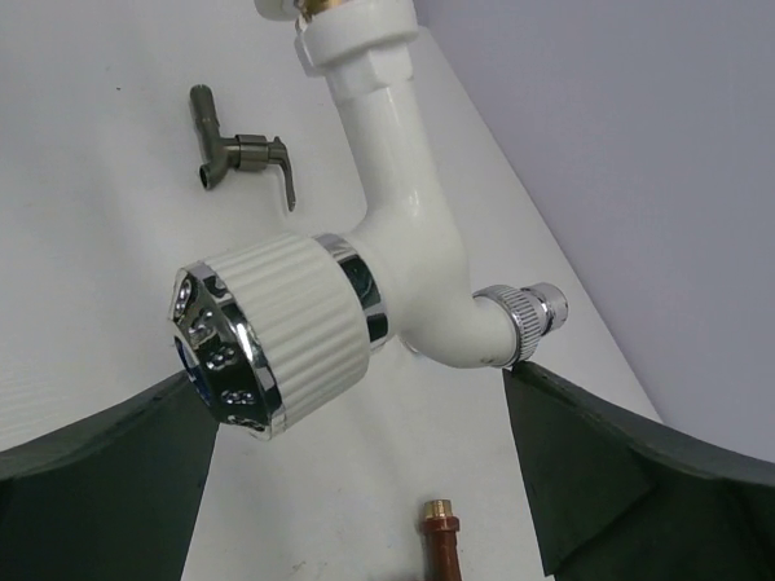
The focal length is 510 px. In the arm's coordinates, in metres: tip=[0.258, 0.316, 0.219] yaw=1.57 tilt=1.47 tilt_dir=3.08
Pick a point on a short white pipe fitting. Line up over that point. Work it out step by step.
Short white pipe fitting: pixel (355, 44)
Spot straight below the gripper: (361, 376)
Error right in the picture ≈ -0.035 m
Error up in the picture ≈ 0.047 m
Picture right, in the arm's axes = (cos(yaw), sin(yaw)) = (cos(1.57), sin(1.57)) = (0.001, 1.000)
Picture up, in the arm's axes = (-sin(yaw), cos(yaw)) = (-1.000, 0.001)
Move = error right × picture right + error up × picture up = -0.035 × (0.001, 1.000) + 0.047 × (-1.000, 0.001) = (-0.047, -0.035) m
Goal = tip + move = (0.258, 0.316) + (-0.047, -0.035) = (0.211, 0.281) m
Length of the move = √((-0.047)² + (-0.035)²) = 0.059 m
Already lined up (within 0.02 m)? 0.059 ≥ 0.02, so no
